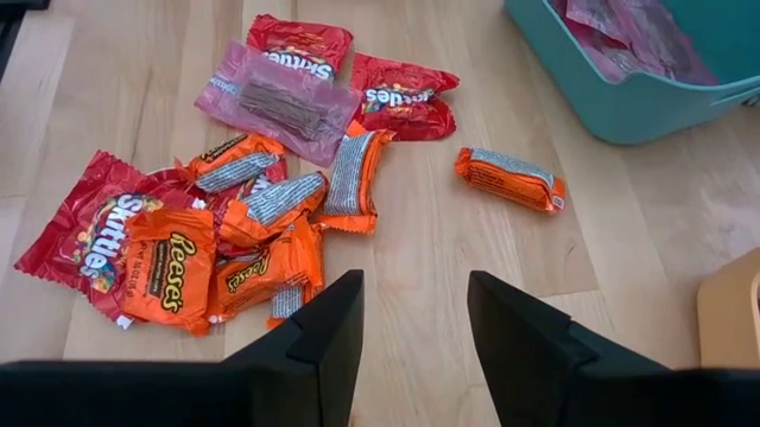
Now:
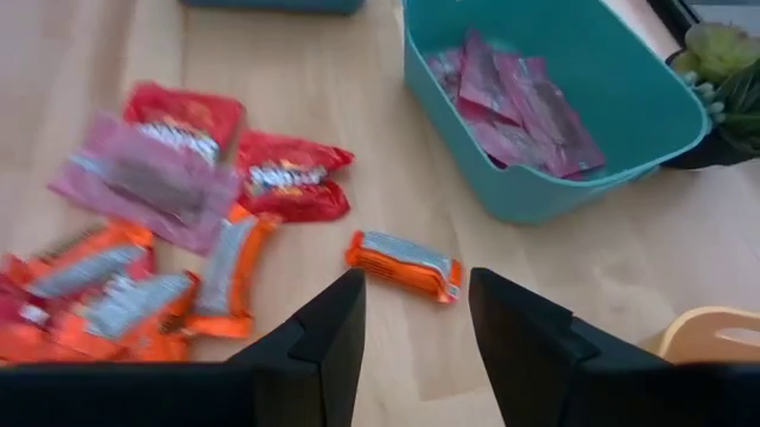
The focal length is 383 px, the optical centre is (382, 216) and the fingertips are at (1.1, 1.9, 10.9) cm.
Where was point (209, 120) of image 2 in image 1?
[323, 47]
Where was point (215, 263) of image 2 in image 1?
[340, 171]
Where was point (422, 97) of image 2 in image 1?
[521, 23]
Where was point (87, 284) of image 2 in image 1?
[235, 182]
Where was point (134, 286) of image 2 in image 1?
[274, 186]
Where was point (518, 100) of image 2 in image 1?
[626, 22]
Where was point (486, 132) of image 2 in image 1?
[593, 53]
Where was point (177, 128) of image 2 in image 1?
[296, 55]
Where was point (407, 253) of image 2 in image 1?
[515, 166]
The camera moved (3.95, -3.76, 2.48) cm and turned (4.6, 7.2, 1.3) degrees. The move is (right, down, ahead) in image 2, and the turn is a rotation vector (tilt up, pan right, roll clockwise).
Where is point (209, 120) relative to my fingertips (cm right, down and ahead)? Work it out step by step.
In image 1: (323, 47)
Lens distortion: small
Without the rotation = (323, 47) rotated by (-4.6, -7.2, -1.3) degrees = (272, 80)
Parallax in x = 272 − 209 = 63 px
Pixels from centre = 272 − 382 = -110 px
Depth = (focal length × move right − pixels from centre × move ahead) ÷ parallax = (383 × 3.95 − (-110) × 2.48) ÷ 63 = (1512.85 − (-272.8)) ÷ 63 = 1785.65 ÷ 63 = 28.3 cm
Right of the camera ≈ -12.9 cm
Down from the camera ≈ -7.2 cm
From the fingertips = (right, down, depth) − fingertips = (-12.9, -7.2, 28.3) − (1.1, 1.9, 10.9) = (-14.0, -9.1, 17.4) cm
Between the fingers? no
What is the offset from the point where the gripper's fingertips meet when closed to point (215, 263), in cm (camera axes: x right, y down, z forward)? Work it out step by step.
In image 1: (340, 171)
Lens distortion: small
Without the rotation = (340, 171) rotated by (-4.6, -7.2, -1.3) degrees = (290, 203)
Parallax in x = 290 − 215 = 75 px
Pixels from centre = 290 − 382 = -92 px
Depth = (focal length × move right − pixels from centre × move ahead) ÷ parallax = (383 × 3.95 − (-92) × 2.48) ÷ 75 = (1512.85 − (-228.16)) ÷ 75 = 1741.01 ÷ 75 = 23.2 cm
Right of the camera = (x − centre x) × depth ÷ focal length = (215 − 382) × 23.2 ÷ 383 = -10.1 cm
Down from the camera = (y − centre y) × depth ÷ focal length = (263 − 216) × 23.2 ÷ 383 = 2.8 cm
From the fingertips = (right, down, depth) − fingertips = (-10.1, 2.8, 23.2) − (1.1, 1.9, 10.9) = (-11.2, 0.9, 12.3) cm
Between the fingers? no
